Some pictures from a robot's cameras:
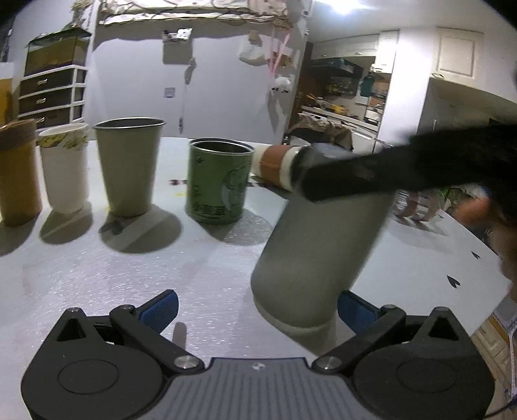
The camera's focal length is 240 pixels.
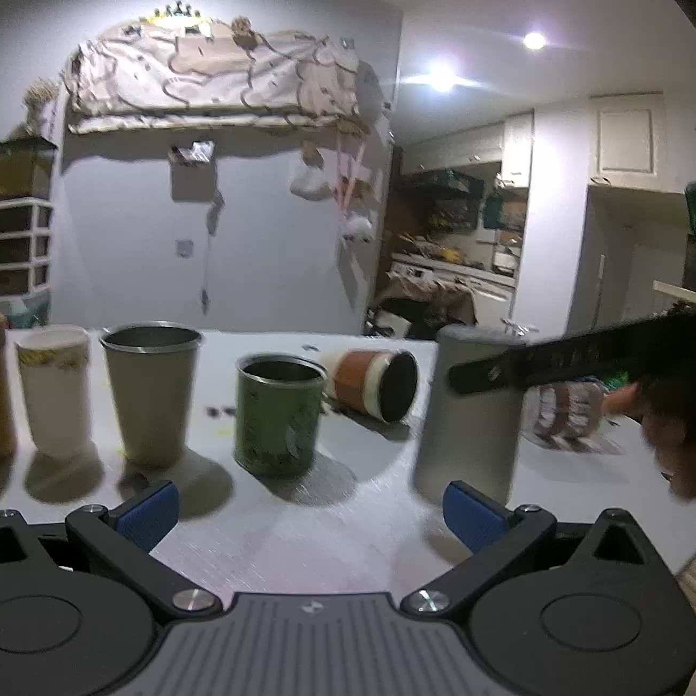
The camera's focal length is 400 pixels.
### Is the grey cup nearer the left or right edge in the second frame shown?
Left.

